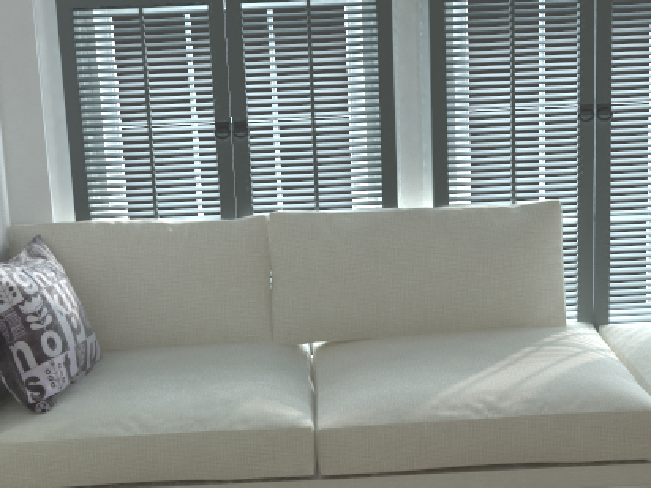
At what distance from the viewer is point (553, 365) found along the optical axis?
3.33m

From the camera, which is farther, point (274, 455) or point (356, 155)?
point (356, 155)

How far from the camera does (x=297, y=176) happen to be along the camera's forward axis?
3.74 metres

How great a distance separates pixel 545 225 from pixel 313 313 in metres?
0.65

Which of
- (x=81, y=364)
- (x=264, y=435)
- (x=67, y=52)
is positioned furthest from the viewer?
(x=67, y=52)

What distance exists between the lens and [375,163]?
12.3 feet

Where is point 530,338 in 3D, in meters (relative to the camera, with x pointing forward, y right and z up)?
(3.57, 0.52, -0.24)

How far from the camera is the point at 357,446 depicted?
10.1ft

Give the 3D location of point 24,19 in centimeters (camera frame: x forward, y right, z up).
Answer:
(366, -78, 58)

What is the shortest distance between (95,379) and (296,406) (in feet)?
1.78

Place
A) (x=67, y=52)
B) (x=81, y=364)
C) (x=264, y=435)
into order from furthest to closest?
(x=67, y=52), (x=81, y=364), (x=264, y=435)

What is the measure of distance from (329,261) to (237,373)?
440 mm

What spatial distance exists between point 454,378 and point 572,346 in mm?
378

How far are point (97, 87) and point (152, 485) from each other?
1.12m

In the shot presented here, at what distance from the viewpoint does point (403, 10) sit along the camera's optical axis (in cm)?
371

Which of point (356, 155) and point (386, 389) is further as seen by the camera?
point (356, 155)

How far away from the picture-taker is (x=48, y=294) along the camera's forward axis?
10.9 feet

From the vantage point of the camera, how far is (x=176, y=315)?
3.64 metres

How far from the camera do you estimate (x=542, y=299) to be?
368 centimetres

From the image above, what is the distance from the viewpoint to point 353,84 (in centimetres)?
369

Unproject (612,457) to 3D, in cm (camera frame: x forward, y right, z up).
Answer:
(312, 64, -48)

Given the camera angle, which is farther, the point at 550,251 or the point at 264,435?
the point at 550,251

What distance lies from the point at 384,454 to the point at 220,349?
0.66 m
